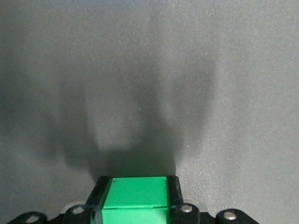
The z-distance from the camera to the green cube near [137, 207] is 5 inches.
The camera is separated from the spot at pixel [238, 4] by 5 inches.
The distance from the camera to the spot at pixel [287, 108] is 6 inches.
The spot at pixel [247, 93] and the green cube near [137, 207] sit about 4 inches from each other.
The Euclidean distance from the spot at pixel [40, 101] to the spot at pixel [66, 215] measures 3 inches.
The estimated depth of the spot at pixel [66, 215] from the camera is 4 inches.
